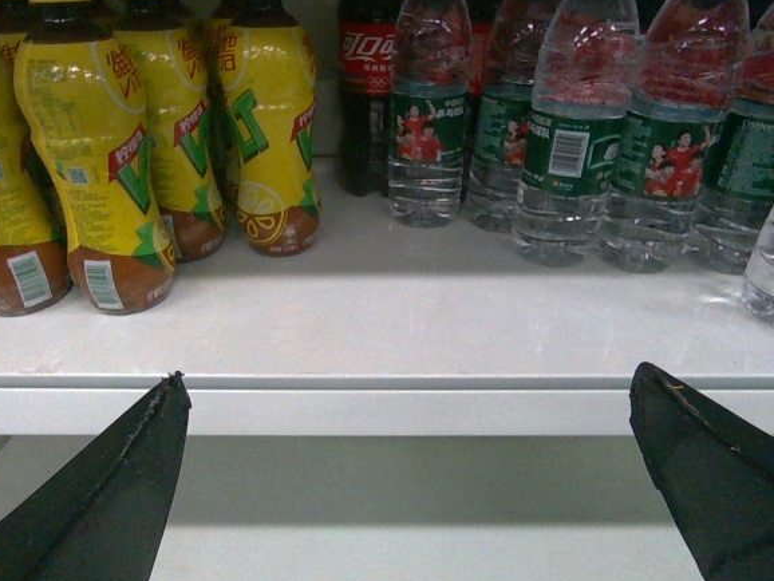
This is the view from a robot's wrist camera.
To face the bottle at pixel (695,44) head-on, the hand should translate 21 centimeters to the right and 3 centimeters up.
The forward offset of the bottle at pixel (695,44) from the gripper's fingertips along the gripper's axis is 29 centimeters.
